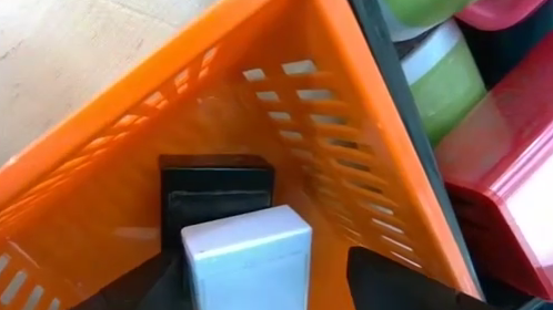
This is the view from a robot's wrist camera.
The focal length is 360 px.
Aiming the tool tip at the white block located at column 249, row 288 without moving forward requires 0.6cm to the left and 0.1cm down.
The TCP must translate sideways to align with the black block located at column 214, row 194, by 1.6cm to the left.
From the end effector fingertips to the orange tray located at column 98, row 226 it is 5.8cm.
